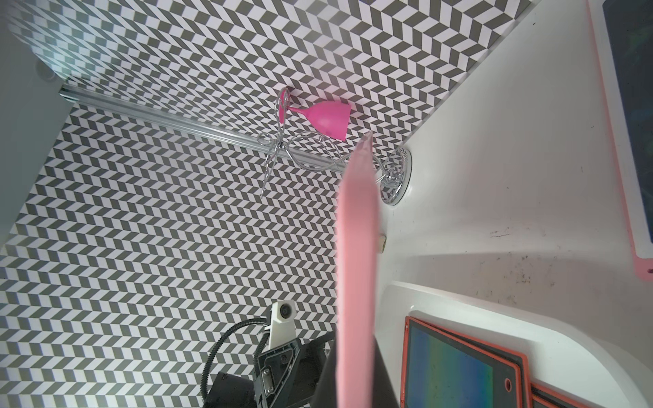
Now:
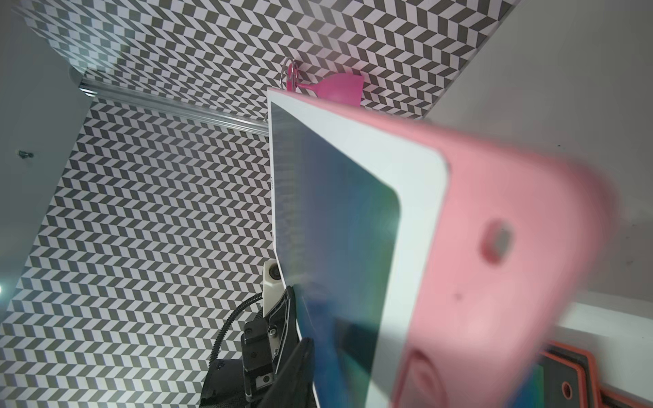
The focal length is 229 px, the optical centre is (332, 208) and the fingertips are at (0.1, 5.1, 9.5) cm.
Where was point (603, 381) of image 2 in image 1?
[534, 377]
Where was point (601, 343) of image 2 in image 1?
[533, 347]
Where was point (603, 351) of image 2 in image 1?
[535, 353]
